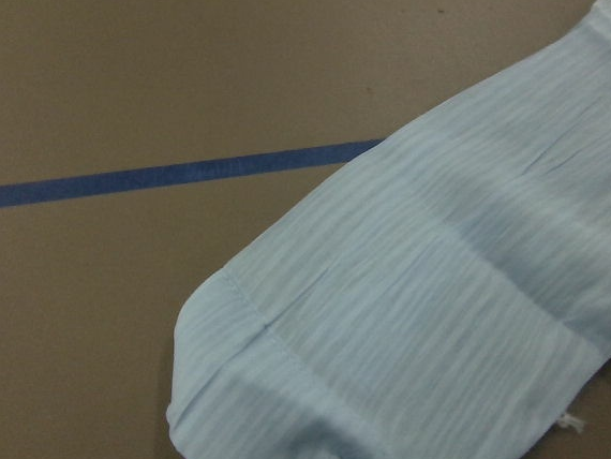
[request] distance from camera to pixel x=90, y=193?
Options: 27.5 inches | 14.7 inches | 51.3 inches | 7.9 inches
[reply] 7.9 inches
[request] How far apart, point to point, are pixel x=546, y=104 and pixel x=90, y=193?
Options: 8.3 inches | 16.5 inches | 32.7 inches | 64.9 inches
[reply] 8.3 inches
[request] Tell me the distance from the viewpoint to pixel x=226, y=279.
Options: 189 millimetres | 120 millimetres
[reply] 189 millimetres
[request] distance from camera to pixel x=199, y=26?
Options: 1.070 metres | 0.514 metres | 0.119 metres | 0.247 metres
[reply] 0.247 metres
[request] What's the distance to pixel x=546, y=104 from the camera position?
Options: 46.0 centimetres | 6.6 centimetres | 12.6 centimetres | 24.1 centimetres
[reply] 24.1 centimetres
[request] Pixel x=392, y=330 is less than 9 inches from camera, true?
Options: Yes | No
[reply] Yes
